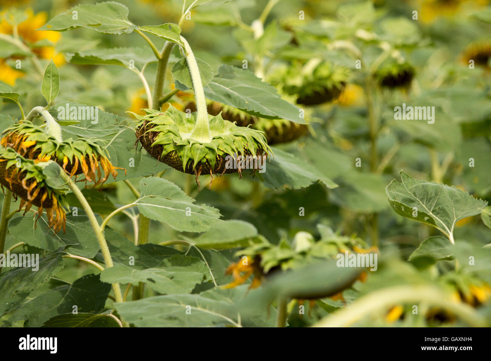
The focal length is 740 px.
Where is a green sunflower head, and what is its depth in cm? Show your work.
Position in the image: (195, 151)
Opposite edges: (136, 132), (271, 153)
Span in pixels = √((271 − 136)² + (153 − 132)²) = 137 px
Actual span ≈ 18.1 cm
Distance = focal length × actual span ÷ span in pixels = 740 × 18.1 ÷ 137 = 97.8 cm
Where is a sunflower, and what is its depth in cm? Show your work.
Position in the image: (292, 258)
Opposite edges: (226, 271), (375, 247)
Span in pixels = √((375 − 226)² + (271 − 247)²) = 151 px
Actual span ≈ 16.3 cm
Distance = focal length × actual span ÷ span in pixels = 740 × 16.3 ÷ 151 = 79.9 cm
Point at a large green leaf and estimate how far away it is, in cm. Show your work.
Position in the image: (198, 307)
Opposite edges: (118, 312), (274, 312)
Span in pixels = 274 − 118 = 156 px
Actual span ≈ 18.3 cm
Distance = focal length × actual span ÷ span in pixels = 740 × 18.3 ÷ 156 = 86.8 cm
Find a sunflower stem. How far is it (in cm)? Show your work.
Position in the image: (96, 230)
Opposite edges: (63, 171), (122, 301)
Span in pixels = √((122 − 63)² + (301 − 171)²) = 143 px
Actual span ≈ 18.3 cm
Distance = focal length × actual span ÷ span in pixels = 740 × 18.3 ÷ 143 = 94.7 cm
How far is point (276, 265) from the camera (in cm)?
79.0
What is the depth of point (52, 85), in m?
1.016
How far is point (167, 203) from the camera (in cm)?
99.2
